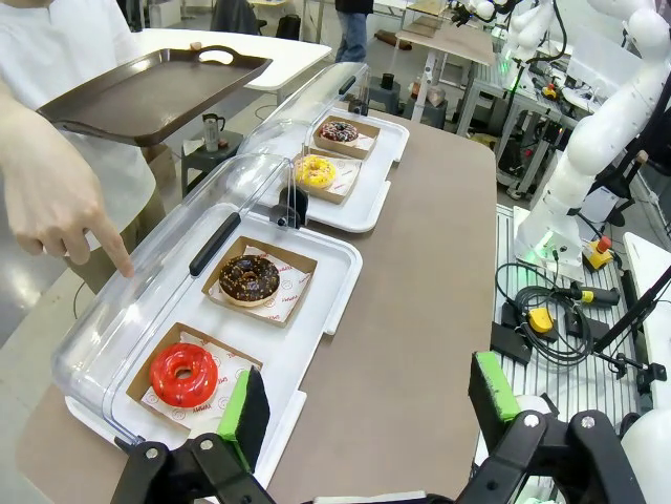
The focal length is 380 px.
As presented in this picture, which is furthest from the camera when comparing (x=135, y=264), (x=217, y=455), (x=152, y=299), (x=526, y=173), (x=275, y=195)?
(x=526, y=173)

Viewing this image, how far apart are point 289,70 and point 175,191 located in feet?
3.265

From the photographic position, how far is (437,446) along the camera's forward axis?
46.2cm

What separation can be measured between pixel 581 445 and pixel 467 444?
0.461m

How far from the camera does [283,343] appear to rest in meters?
0.531

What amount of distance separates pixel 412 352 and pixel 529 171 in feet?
7.173

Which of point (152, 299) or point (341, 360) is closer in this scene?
point (152, 299)

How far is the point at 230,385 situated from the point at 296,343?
11.2 centimetres

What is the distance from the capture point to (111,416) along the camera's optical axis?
0.942 ft

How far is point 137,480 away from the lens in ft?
0.251

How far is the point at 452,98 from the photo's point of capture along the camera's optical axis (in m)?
3.199

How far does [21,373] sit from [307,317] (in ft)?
4.957

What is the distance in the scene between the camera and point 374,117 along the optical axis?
1.033 metres

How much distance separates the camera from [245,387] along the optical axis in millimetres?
119

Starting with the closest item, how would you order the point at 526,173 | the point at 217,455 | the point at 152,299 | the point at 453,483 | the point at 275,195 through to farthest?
1. the point at 217,455
2. the point at 152,299
3. the point at 453,483
4. the point at 275,195
5. the point at 526,173

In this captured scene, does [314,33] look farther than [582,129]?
Yes

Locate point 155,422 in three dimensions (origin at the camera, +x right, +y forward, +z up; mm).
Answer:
(-233, 424, -216)

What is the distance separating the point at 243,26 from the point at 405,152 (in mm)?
2541

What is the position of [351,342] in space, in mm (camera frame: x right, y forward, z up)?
(25, 556, -128)

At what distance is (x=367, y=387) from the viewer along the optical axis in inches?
20.12

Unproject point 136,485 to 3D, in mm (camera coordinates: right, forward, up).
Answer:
(-50, 75, -58)

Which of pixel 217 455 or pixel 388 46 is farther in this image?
pixel 388 46

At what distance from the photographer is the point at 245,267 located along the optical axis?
0.582m
